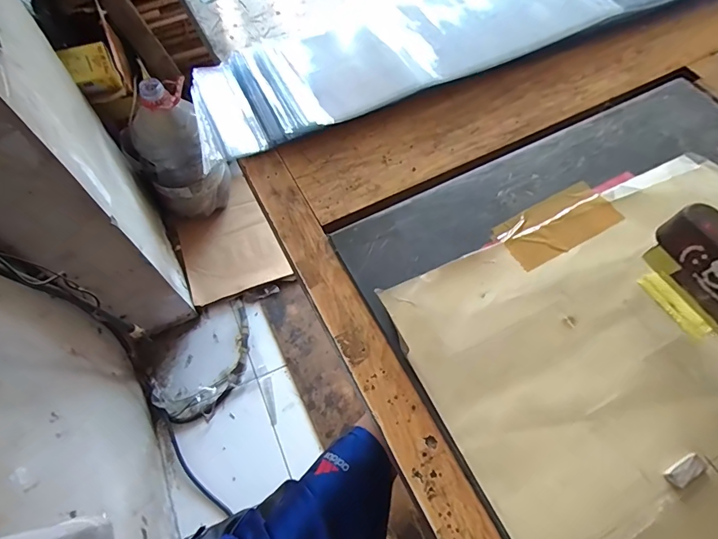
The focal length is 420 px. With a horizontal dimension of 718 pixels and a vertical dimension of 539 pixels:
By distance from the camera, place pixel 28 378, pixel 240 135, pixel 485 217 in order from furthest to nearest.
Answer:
pixel 28 378 > pixel 240 135 > pixel 485 217

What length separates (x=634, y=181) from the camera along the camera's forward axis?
0.38 m

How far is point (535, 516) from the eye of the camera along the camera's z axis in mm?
263

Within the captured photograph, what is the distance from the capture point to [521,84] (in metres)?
0.44

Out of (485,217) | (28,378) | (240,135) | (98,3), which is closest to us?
(485,217)

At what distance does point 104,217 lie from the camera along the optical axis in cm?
75.2

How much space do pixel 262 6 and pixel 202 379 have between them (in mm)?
941

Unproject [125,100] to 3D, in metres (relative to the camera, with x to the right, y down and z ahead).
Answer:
(-0.653, -0.470, 1.114)

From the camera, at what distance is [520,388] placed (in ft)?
0.97

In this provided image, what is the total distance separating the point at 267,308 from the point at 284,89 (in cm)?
92.0

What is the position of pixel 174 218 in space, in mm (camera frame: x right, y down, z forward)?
(-596, -164, 1298)

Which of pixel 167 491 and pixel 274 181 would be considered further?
pixel 167 491

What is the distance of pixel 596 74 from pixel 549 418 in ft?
1.16

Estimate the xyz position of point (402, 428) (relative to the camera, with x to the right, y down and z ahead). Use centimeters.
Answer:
(2.9, 10.8, 28.7)

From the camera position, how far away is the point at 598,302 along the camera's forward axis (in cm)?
32.7

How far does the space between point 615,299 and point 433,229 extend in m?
0.14

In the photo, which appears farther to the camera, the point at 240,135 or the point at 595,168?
the point at 240,135

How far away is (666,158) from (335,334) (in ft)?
1.10

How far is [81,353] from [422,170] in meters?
0.85

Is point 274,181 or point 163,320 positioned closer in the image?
point 274,181

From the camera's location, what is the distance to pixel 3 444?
21.52 inches

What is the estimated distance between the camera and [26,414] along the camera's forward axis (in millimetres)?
616

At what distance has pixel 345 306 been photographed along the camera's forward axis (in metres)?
0.32
